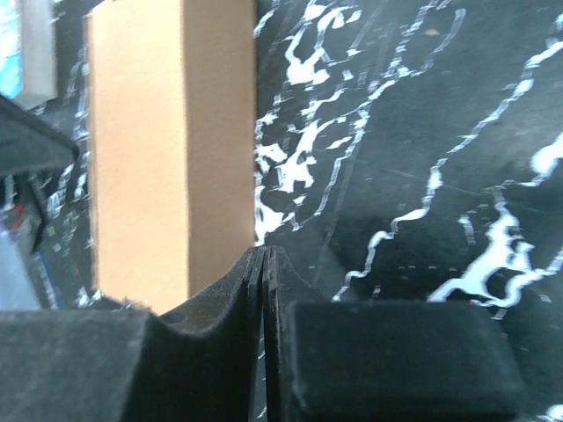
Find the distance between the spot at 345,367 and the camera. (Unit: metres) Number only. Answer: 0.036
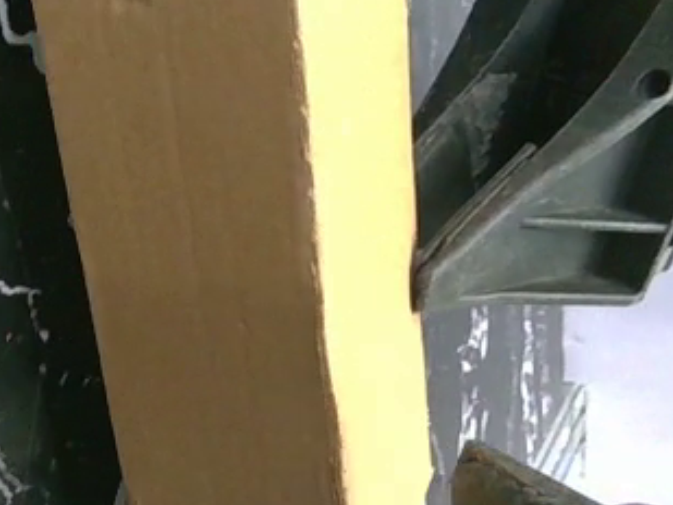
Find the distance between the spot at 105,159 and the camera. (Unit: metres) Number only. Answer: 0.151
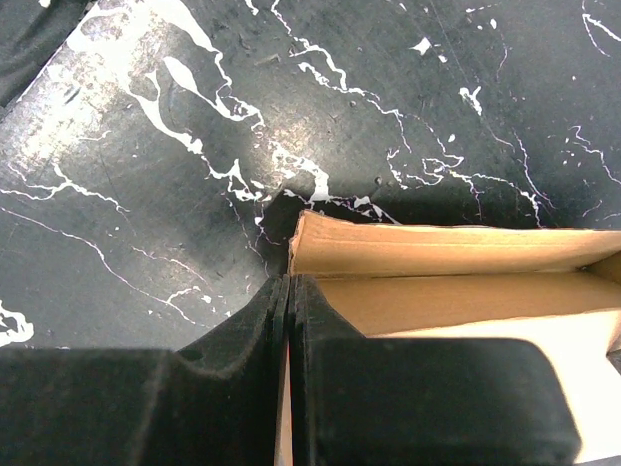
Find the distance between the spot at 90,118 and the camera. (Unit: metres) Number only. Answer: 0.148
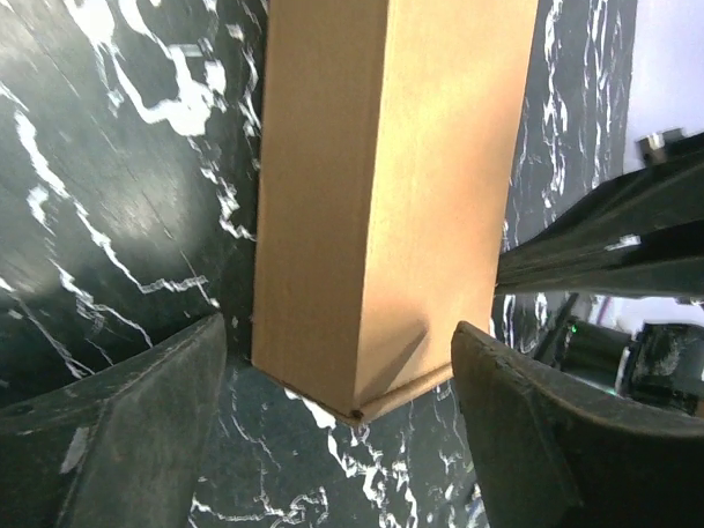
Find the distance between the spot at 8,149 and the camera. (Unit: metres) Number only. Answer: 0.099
